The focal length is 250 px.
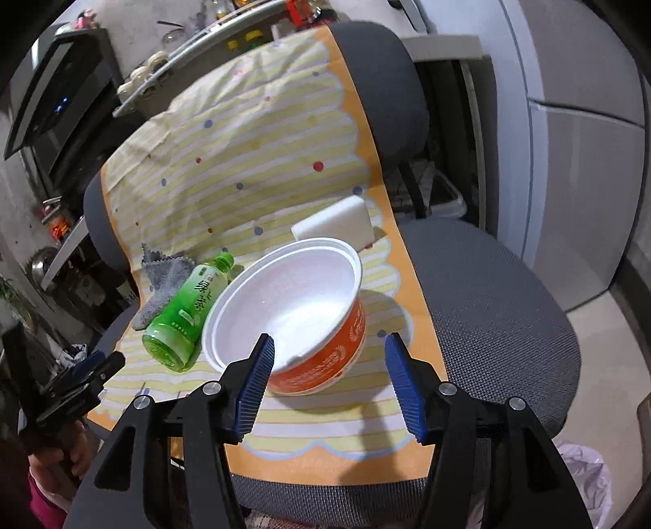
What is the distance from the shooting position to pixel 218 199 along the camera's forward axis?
35.9 centimetres

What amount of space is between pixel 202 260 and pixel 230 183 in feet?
0.544

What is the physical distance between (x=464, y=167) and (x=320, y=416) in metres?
0.612

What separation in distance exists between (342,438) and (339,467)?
2.5 cm

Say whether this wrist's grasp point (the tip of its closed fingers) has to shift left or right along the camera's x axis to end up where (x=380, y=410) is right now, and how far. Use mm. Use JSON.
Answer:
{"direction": "right", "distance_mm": 39}

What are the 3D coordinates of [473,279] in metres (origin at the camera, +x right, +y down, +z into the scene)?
(0.148, 0.002, 0.225)

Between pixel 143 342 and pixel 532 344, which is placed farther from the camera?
pixel 143 342

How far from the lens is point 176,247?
0.417 metres

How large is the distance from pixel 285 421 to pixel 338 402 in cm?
4.9

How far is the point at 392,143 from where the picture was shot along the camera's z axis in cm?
31.5

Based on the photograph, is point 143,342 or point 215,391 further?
point 143,342

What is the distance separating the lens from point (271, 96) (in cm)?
28.7

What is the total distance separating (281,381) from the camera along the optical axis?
153 millimetres

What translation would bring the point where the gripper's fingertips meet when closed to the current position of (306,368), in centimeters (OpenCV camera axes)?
(-1.4, 1.9, 1.7)

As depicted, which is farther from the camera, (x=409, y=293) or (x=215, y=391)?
(x=409, y=293)

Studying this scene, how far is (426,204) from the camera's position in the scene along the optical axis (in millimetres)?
529

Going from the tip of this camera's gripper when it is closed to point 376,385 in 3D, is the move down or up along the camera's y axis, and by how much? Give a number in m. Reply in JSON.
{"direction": "down", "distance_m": 0.051}

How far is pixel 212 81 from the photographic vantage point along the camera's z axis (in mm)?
279

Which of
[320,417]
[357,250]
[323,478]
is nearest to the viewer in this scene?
[323,478]

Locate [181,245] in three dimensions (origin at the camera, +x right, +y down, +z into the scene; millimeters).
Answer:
(-277, -60, 414)

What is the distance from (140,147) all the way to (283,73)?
1.013 feet

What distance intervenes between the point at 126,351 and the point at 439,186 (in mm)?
816

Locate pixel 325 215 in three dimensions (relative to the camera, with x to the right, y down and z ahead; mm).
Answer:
(-4, -78, 309)

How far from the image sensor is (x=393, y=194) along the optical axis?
38.2cm

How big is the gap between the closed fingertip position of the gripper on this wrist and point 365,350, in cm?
9.8

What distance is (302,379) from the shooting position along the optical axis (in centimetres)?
15.3

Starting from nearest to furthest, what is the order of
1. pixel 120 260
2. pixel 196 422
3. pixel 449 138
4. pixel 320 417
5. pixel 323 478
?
1. pixel 196 422
2. pixel 323 478
3. pixel 320 417
4. pixel 120 260
5. pixel 449 138
